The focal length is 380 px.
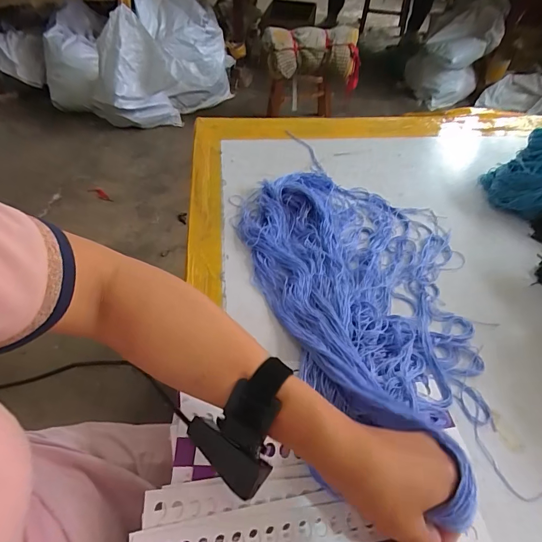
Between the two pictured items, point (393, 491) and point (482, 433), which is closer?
point (393, 491)

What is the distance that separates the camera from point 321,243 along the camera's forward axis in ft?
1.72

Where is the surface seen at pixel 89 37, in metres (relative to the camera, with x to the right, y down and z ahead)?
(-0.939, -1.204, 1.984)

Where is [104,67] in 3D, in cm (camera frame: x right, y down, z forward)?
(-75.8, -92.6, 175.2)

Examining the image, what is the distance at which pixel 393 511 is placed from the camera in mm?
256

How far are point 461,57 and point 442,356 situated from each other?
2222 mm

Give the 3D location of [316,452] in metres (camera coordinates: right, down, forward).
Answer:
(0.031, 0.126, 0.266)

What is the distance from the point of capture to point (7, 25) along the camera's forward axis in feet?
6.52

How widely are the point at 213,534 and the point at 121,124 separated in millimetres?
2087

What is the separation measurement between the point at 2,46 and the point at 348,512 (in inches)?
102.76

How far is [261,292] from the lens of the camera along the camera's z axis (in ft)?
1.56

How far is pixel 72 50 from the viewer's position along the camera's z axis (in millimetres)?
1943

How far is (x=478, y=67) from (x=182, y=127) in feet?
5.65

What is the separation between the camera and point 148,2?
1.84 m

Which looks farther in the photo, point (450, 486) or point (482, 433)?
point (482, 433)

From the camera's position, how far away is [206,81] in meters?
2.06

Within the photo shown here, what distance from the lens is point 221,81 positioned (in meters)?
2.06

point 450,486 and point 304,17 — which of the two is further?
point 304,17

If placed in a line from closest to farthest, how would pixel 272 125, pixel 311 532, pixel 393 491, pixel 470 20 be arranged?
pixel 393 491 → pixel 311 532 → pixel 272 125 → pixel 470 20

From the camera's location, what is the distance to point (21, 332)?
0.783ft

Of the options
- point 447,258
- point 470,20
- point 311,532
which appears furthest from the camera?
point 470,20

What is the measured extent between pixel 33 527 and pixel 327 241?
0.42 meters

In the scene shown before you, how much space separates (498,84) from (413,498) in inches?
103.54
